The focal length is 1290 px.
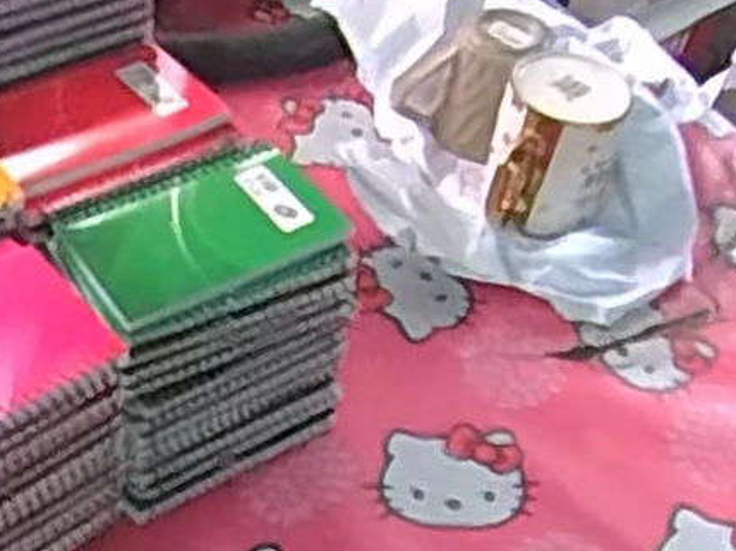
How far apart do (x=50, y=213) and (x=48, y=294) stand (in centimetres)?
7.3

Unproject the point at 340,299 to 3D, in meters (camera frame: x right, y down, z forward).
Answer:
(-0.014, 0.013, 0.668)

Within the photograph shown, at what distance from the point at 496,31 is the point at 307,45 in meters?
0.15

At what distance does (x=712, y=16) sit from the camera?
1259 millimetres

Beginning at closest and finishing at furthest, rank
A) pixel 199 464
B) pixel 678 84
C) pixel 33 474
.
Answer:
1. pixel 33 474
2. pixel 199 464
3. pixel 678 84

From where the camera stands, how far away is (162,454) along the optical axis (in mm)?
663

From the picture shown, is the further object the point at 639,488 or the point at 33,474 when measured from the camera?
the point at 639,488

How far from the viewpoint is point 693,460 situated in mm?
752

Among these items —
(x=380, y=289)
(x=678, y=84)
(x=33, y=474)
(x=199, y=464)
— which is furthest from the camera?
(x=678, y=84)

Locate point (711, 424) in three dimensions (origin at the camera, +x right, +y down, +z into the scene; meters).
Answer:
(0.203, 0.089, 0.774)

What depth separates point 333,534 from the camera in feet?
2.25

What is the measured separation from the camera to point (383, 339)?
0.79m

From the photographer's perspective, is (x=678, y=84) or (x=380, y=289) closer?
(x=380, y=289)

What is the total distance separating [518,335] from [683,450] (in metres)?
0.12

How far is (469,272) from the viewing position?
82.7 cm

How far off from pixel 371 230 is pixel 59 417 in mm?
302

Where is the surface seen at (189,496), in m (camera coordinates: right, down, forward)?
(-0.098, 0.121, 0.693)

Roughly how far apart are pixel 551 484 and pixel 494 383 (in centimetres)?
7.5

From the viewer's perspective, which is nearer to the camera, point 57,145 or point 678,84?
point 57,145

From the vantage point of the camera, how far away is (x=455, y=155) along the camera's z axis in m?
0.91

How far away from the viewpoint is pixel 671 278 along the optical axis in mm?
845

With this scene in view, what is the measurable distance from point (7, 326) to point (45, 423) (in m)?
0.05

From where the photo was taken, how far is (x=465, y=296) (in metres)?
0.82
